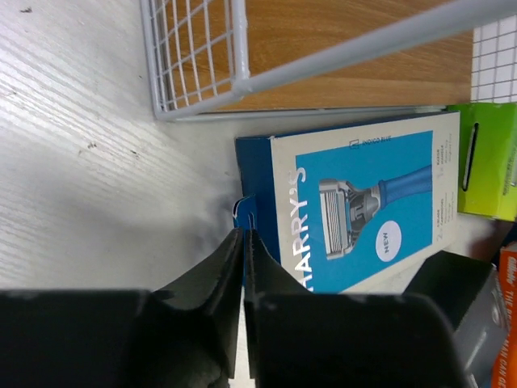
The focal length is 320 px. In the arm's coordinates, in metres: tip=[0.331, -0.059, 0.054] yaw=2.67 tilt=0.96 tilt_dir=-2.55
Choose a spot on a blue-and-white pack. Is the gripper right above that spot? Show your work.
Blue-and-white pack: pixel (356, 198)
Going straight down, the gripper lands at: (210, 222)
Gap right in the image ≈ 0.082 m
Gap up in the image ≈ 0.014 m
Image right, in the arm's axes = (cos(yaw), sin(yaw)) = (cos(2.67), sin(2.67)) = (-0.891, 0.454)
Image up, in the arm's axes = (-sin(yaw), cos(yaw)) = (-0.454, -0.891)
Move = gap right · image right + gap up · image up = 0.082 · (-0.891, 0.454) + 0.014 · (-0.454, -0.891) = (-0.079, 0.025) m
Goal = tip + move = (0.331, -0.059) + (-0.079, 0.025) = (0.252, -0.034) m
Distance to move = √((-0.079)² + 0.025²) = 0.083 m
Lined up (within 0.02 m)? 0.083 ≥ 0.02, so no
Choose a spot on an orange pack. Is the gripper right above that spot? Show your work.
Orange pack: pixel (509, 256)
Going straight down, the gripper lands at: (210, 222)
Gap right in the image ≈ 0.312 m
Gap up in the image ≈ -0.057 m
Image right, in the arm's axes = (cos(yaw), sin(yaw)) = (cos(2.67), sin(2.67)) = (-0.891, 0.454)
Image up, in the arm's axes = (-sin(yaw), cos(yaw)) = (-0.454, -0.891)
Move = gap right · image right + gap up · image up = 0.312 · (-0.891, 0.454) + (-0.057) · (-0.454, -0.891) = (-0.252, 0.192) m
Goal = tip + move = (0.331, -0.059) + (-0.252, 0.192) = (0.079, 0.133) m
Distance to move = √((-0.252)² + 0.192²) = 0.317 m
Lined up (within 0.02 m)? 0.317 ≥ 0.02, so no
